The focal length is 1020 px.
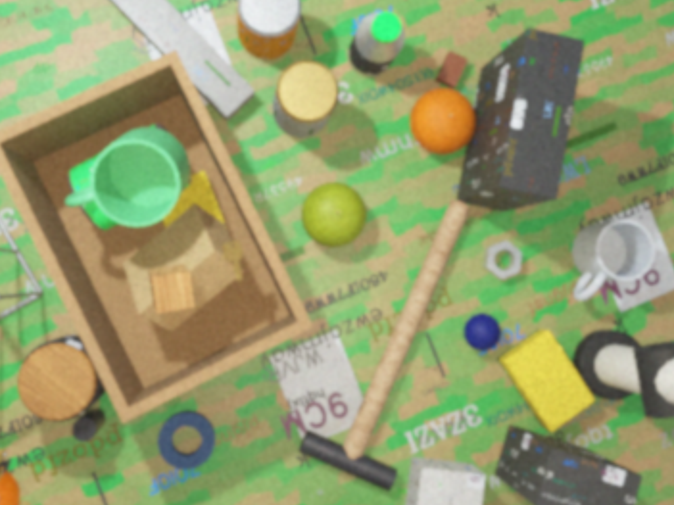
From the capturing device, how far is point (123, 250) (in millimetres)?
1145

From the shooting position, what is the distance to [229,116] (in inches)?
44.66

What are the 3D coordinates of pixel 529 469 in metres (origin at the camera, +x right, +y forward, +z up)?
(0.200, 1.070, -0.225)

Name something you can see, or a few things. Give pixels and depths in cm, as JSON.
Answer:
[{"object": "hammer", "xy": [388, 365], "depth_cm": 114.8}, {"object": "box", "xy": [569, 479], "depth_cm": 101.9}, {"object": "can", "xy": [267, 16], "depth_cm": 104.6}, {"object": "bottle", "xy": [375, 45], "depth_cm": 106.0}]

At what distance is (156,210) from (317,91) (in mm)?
204

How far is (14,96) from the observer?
114.0 cm

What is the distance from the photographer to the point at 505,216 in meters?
1.190

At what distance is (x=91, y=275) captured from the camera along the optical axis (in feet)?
3.744

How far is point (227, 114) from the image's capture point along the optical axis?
112.6cm

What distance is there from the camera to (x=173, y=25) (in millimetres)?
1122

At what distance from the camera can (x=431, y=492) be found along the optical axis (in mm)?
1105

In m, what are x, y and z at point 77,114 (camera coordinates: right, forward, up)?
(-0.255, 1.010, 0.137)

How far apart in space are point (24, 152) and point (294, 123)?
282 mm
